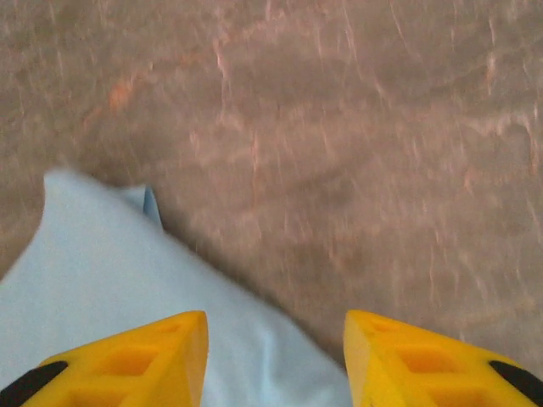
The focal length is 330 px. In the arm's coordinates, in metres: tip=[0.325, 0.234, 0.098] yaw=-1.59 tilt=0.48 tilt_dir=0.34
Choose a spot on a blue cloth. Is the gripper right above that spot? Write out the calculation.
Blue cloth: pixel (100, 273)
Going straight down, the gripper lands at: (303, 266)
Offset right in the picture ~ -0.112 m
Offset up in the picture ~ -0.006 m
Picture right, in the arm's axes = (cos(yaw), sin(yaw)) = (cos(-1.59), sin(-1.59)) = (-0.019, -1.000)
Picture up, in the arm's axes = (-sin(yaw), cos(yaw)) = (1.000, -0.019)
Move = offset right * picture right + offset up * picture up = -0.112 * (-0.019, -1.000) + (-0.006) * (1.000, -0.019) = (-0.004, 0.112) m
Target = tip + move = (0.325, 0.234) + (-0.004, 0.112) = (0.321, 0.346) m
Length of the move = sqrt((-0.004)**2 + 0.112**2) = 0.112 m
Lined up (within 0.02 m)? 0.112 >= 0.02, so no
